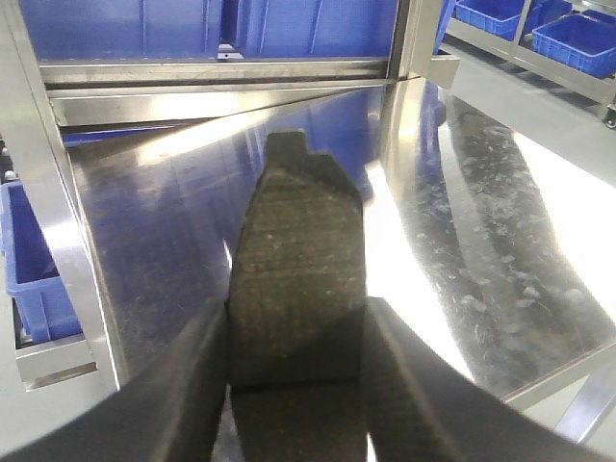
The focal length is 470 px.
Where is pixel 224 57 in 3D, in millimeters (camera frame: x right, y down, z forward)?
(-125, -263, 824)

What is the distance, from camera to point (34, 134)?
61.1 centimetres

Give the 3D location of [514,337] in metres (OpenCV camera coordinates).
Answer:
(0.189, 0.111, 0.416)

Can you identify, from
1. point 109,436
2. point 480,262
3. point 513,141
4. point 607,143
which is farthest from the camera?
point 607,143

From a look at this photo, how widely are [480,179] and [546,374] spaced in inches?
11.23

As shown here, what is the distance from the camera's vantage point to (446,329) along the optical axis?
41.9cm

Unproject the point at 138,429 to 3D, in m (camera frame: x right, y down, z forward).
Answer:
(-0.022, 0.030, 0.066)

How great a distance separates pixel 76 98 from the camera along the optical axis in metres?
0.62

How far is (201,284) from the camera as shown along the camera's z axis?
45.0 centimetres

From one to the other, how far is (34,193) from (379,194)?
46.1 cm

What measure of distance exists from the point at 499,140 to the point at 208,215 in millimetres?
441

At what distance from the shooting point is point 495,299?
0.45 metres

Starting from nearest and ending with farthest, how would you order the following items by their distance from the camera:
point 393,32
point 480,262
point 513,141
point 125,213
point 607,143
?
point 480,262, point 125,213, point 513,141, point 393,32, point 607,143

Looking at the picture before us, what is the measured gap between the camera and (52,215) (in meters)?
0.66

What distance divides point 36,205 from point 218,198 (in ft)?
0.91

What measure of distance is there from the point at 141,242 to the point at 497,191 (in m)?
0.42

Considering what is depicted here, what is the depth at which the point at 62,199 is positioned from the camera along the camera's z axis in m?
0.67

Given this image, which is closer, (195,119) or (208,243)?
(208,243)

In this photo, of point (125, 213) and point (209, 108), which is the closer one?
point (125, 213)

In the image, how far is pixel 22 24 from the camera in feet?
1.78

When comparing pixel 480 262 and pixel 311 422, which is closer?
pixel 311 422

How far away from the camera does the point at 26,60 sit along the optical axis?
0.56 meters

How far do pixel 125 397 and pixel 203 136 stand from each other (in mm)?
628
